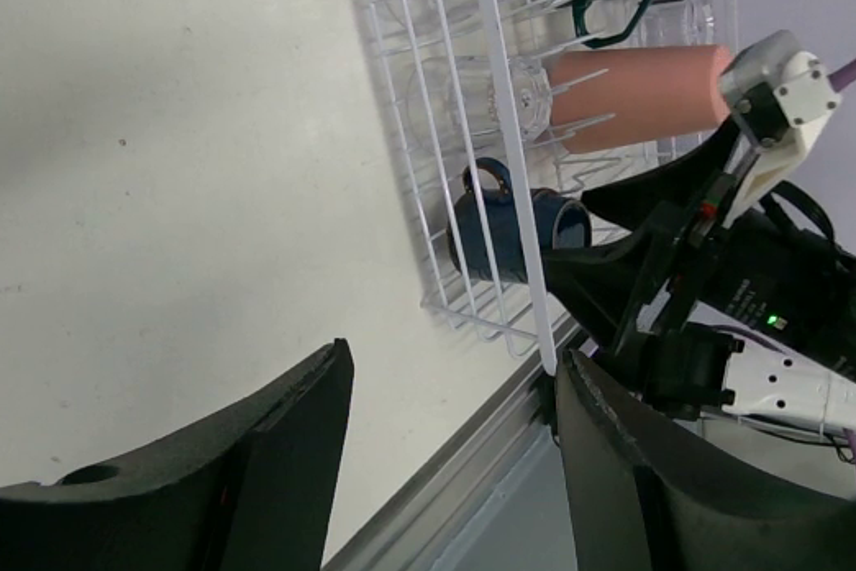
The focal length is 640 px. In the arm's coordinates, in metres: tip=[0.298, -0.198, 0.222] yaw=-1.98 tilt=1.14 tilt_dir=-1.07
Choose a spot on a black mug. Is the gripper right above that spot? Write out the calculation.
Black mug: at (563, 220)
Spot straight below the gripper: (73, 296)
Gap right in the image: about 0.240 m
Gap up in the image: about 0.037 m
Image right, in the arm's axes = (cos(yaw), sin(yaw)) = (cos(-1.98), sin(-1.98)) = (-0.398, -0.917)
Image up, in the arm's axes = (-sin(yaw), cos(yaw)) = (0.917, -0.398)
Move = gap right * image right + gap up * image up = 0.240 * (-0.398, -0.917) + 0.037 * (0.917, -0.398) = (-0.062, -0.235) m
Target = tip + move = (0.298, -0.198) + (-0.062, -0.235) = (0.236, -0.433) m
Length of the move = sqrt((-0.062)^2 + (-0.235)^2) = 0.243 m
Lined up (within 0.02 m)? 0.243 >= 0.02, so no
